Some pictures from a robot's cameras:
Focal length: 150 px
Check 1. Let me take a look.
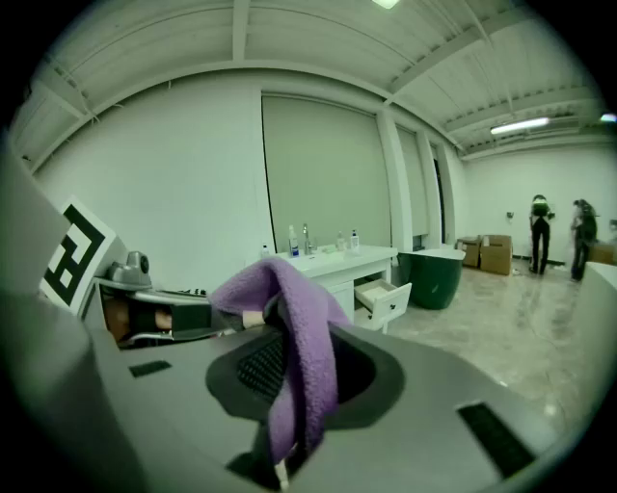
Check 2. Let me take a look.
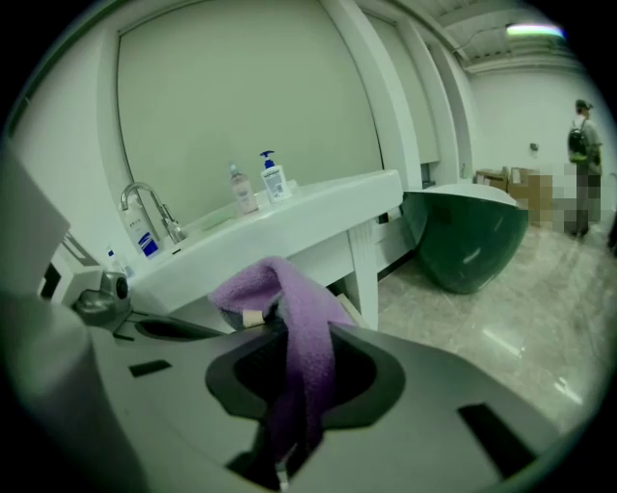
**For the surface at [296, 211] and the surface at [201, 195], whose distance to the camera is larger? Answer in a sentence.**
Given the surface at [296, 211] and the surface at [201, 195], the farther one from the lens is the surface at [201, 195].

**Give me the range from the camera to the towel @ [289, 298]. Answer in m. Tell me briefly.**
Measured from the camera, the towel @ [289, 298] is 0.086 m away.

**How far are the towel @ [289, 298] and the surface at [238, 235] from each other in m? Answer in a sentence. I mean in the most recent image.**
In the real scene, the towel @ [289, 298] and the surface at [238, 235] are separated by 0.071 m, point to point.

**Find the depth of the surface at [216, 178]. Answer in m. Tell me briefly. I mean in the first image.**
The surface at [216, 178] is at a depth of 0.907 m.

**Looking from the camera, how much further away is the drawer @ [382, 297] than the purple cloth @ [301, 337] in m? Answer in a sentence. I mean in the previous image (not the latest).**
The additional distance from the camera to the drawer @ [382, 297], beyond the purple cloth @ [301, 337], is 0.607 m.

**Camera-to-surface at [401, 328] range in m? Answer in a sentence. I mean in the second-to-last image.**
The estimated depth of the surface at [401, 328] from the camera is 1.113 m.

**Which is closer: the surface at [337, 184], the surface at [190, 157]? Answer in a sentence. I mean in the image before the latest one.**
Of the two, the surface at [337, 184] and the surface at [190, 157], the one nearest the camera is the surface at [190, 157].

